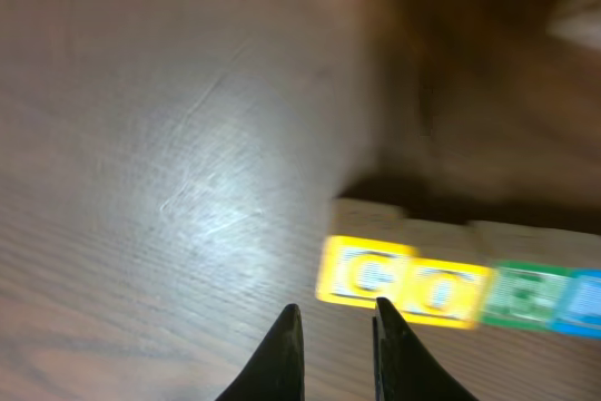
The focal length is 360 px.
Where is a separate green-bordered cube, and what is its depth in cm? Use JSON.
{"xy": [530, 283], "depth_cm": 13.0}
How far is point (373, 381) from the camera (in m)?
0.196
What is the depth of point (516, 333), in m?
0.180
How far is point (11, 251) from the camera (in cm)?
16.5
